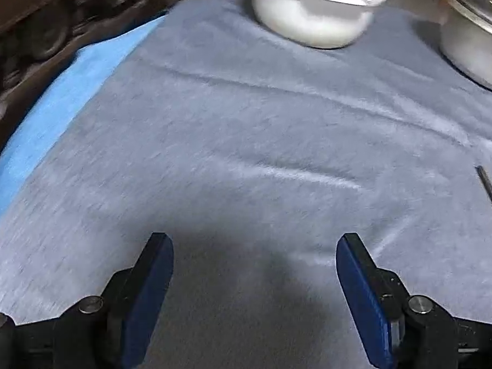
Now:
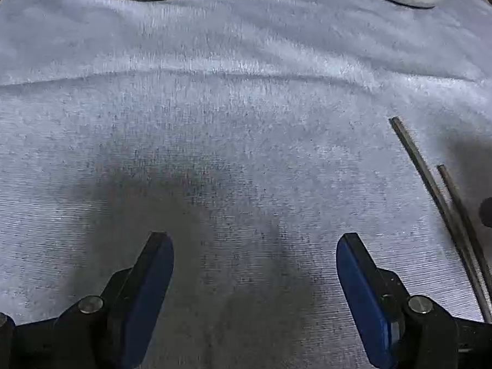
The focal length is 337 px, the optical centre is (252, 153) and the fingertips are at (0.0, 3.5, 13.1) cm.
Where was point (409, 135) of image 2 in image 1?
[488, 179]
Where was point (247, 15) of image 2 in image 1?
[380, 75]
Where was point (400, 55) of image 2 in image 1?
[485, 126]
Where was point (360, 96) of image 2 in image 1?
[457, 147]
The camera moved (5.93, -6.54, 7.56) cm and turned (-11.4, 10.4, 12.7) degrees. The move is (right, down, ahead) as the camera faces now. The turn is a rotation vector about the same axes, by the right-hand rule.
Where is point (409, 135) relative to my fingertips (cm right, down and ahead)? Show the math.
Match in image 1: (488, 179)
Lens distortion: large, but it has little effect on this depth
With the camera's turn undone = (488, 179) rotated by (11.4, -10.4, -12.7) degrees = (403, 71)
Parallax in y = 71 - 135 = -64 px
Pixels from centre = 71 - 153 = -82 px
Depth = (focal length * move down - pixels from centre * move ahead) / parallax = (337 * (-6.54) - (-82) * 7.56) / (-64) = (-2203.98 - (-619.92)) / (-64) = -1584.06 / (-64) = 24.8 cm
Right of the camera: about 12.6 cm
Down from the camera: about -1.4 cm
From the fingertips = (right, down, depth) - fingertips = (12.6, -1.4, 24.8) - (0.0, 3.5, 13.1) = (12.6, -4.9, 11.7) cm
Between the fingers? no
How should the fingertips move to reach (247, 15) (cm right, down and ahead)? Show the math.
Match in image 1: (380, 75)
Lens distortion: too large to triangulate
Depth by eye: about 30.1 cm
Right of the camera: about -0.4 cm
Down from the camera: about -13.1 cm
From the fingertips = (right, down, depth) - fingertips = (-0.4, -13.1, 30.1) - (0.0, 3.5, 13.1) = (-0.4, -16.6, 17.0) cm
Between the fingers? no
